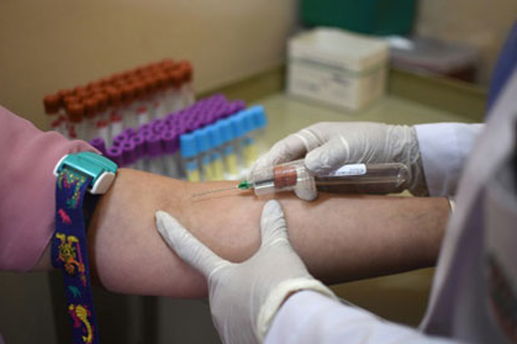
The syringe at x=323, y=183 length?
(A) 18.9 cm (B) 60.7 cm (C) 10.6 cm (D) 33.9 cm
A
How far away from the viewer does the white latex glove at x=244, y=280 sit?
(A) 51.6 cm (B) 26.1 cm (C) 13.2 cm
A
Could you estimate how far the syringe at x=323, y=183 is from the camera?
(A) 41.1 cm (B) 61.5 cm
B
